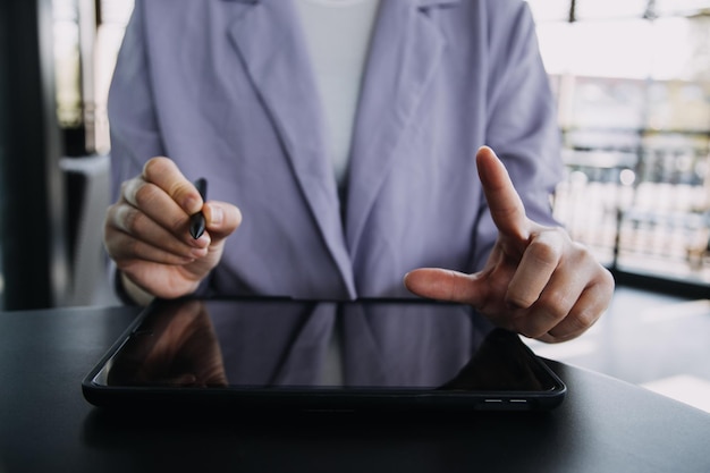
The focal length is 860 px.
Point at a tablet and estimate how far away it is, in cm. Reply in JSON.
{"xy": [320, 360], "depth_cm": 48.0}
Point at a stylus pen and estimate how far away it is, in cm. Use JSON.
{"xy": [199, 216], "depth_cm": 52.1}
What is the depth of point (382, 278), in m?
0.76
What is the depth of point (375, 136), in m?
0.75
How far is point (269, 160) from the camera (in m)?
0.75
